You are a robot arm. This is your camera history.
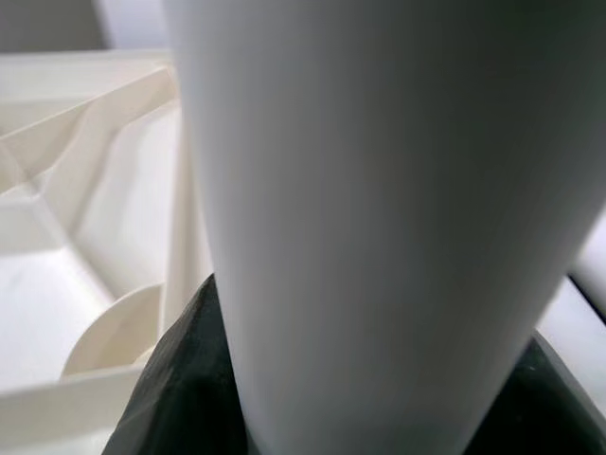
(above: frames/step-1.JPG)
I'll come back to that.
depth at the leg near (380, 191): 5 centimetres.
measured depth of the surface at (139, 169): 29 centimetres.
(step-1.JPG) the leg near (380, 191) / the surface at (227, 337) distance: 3 centimetres.
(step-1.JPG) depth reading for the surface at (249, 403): 6 centimetres.
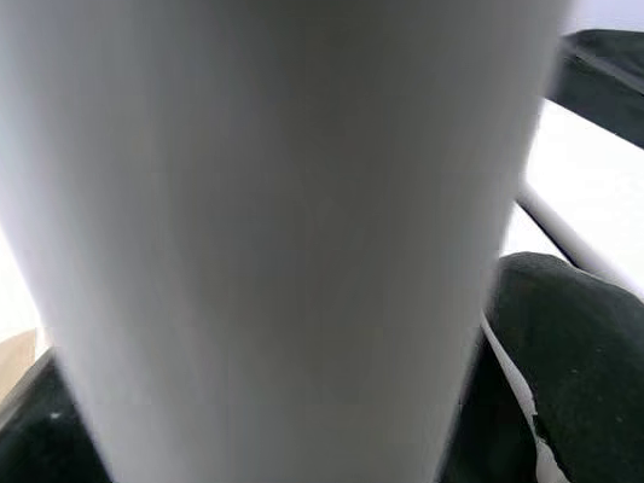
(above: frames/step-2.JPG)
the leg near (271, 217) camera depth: 5 centimetres.
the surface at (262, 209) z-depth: 5 centimetres.
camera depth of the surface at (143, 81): 4 centimetres.
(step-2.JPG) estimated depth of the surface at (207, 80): 4 centimetres.
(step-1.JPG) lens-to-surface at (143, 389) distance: 6 centimetres.
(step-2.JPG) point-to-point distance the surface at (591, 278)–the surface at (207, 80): 7 centimetres.
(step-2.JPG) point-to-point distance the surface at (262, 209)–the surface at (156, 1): 2 centimetres.
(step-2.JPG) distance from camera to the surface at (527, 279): 8 centimetres.
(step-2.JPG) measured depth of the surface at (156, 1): 4 centimetres.
